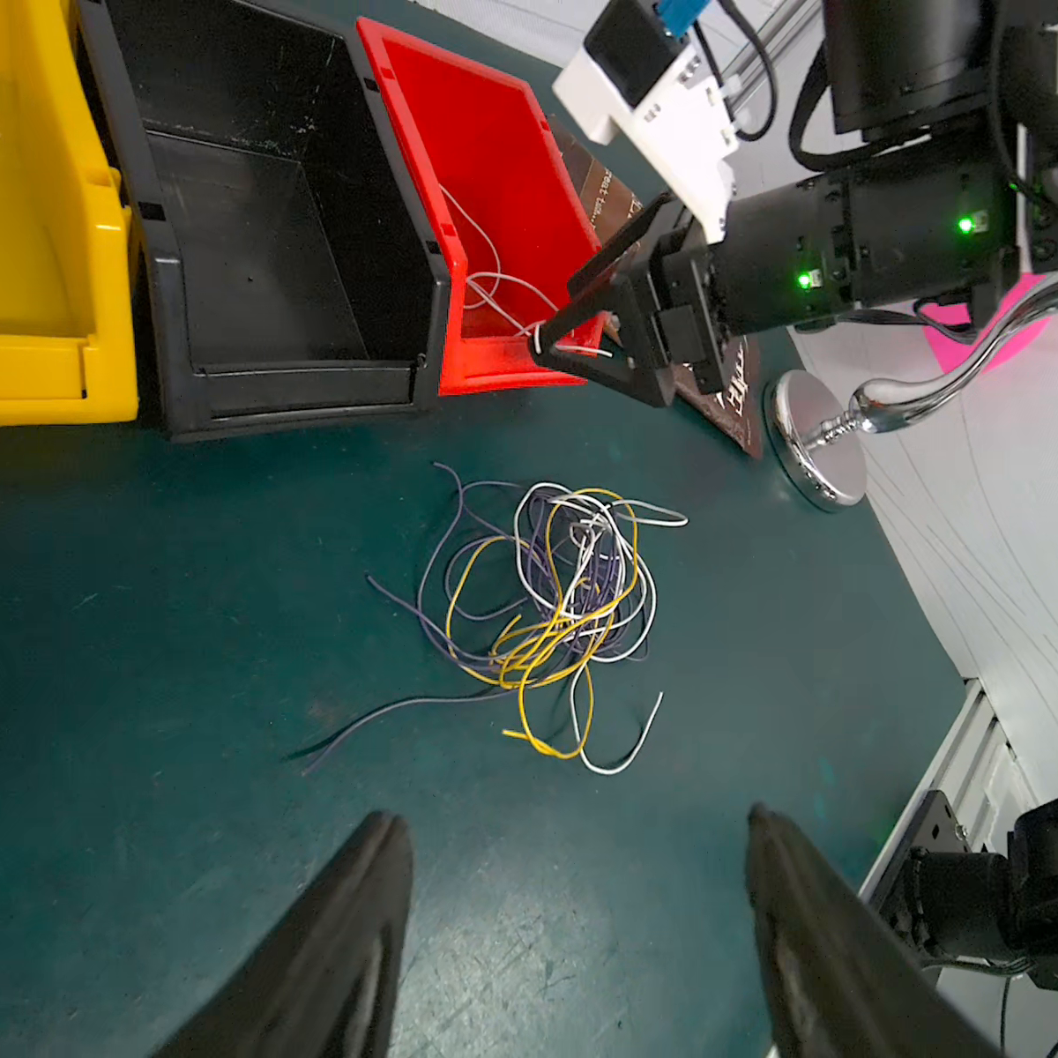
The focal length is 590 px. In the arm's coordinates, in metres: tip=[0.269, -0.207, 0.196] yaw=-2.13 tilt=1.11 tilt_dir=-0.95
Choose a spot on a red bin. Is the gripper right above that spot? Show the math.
Red bin: pixel (474, 155)
Going straight down, the gripper lands at: (278, 856)
Error right in the image ≈ 0.028 m
Error up in the image ≈ 0.390 m
Image right, in the arm's axes = (cos(yaw), sin(yaw)) = (cos(-2.13), sin(-2.13)) = (-0.531, -0.848)
Image up, in the arm's axes = (-sin(yaw), cos(yaw)) = (0.848, -0.531)
Move = error right * image right + error up * image up = 0.028 * (-0.531, -0.848) + 0.390 * (0.848, -0.531) = (0.316, -0.231) m
New position = tip + move = (0.269, -0.207) + (0.316, -0.231) = (0.585, -0.438) m
Length of the move = sqrt(0.316^2 + (-0.231)^2) = 0.391 m
Lined up (within 0.02 m)? 0.391 >= 0.02, so no
